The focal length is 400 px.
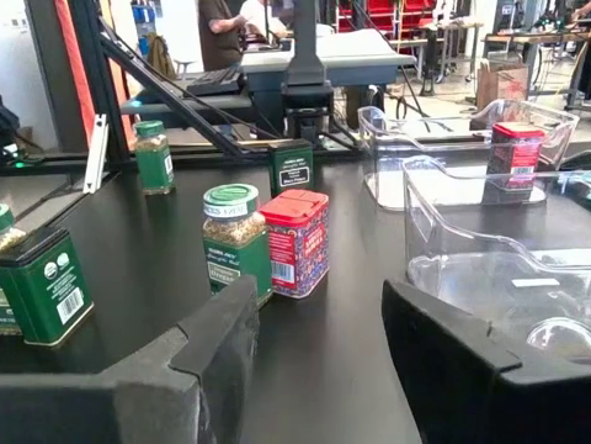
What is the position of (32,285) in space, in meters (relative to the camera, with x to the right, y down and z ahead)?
(-0.209, 0.050, 0.306)

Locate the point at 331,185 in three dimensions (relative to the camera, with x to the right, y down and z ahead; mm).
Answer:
(60, -60, 665)

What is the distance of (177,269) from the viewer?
17.41 inches

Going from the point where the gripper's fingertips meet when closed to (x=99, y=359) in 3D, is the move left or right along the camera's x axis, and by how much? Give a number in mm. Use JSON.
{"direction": "left", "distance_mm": 169}

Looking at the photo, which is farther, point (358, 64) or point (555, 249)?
point (358, 64)

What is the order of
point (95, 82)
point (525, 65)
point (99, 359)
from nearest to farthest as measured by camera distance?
1. point (99, 359)
2. point (95, 82)
3. point (525, 65)

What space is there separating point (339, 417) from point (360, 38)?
1.42m

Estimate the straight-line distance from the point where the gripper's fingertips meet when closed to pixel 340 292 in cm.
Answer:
29.0

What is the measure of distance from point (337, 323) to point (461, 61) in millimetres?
4901

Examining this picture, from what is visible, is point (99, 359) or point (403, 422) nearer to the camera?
point (403, 422)

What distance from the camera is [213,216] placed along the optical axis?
1.042 ft

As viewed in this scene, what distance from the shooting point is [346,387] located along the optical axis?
0.29 meters

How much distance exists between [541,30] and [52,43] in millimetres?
4340

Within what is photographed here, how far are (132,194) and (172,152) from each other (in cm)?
18.9

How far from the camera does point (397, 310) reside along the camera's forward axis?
0.09 metres

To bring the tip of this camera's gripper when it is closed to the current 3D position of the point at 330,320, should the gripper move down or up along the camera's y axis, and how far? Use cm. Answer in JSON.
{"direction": "down", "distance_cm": 6.8}

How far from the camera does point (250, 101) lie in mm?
1156

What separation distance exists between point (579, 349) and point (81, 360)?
0.40 metres

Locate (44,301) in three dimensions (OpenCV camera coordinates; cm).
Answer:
(-20.8, 6.6, 31.9)

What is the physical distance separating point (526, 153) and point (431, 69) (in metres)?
4.27

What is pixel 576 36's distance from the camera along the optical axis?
3.73 metres

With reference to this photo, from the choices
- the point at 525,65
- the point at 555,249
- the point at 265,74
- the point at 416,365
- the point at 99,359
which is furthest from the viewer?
the point at 525,65

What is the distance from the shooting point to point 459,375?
0.07 meters

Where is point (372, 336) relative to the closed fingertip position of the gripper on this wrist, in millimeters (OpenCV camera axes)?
(57, 76, 225)

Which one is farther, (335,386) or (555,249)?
(555,249)

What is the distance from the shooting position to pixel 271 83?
1101mm

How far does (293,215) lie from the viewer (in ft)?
1.14
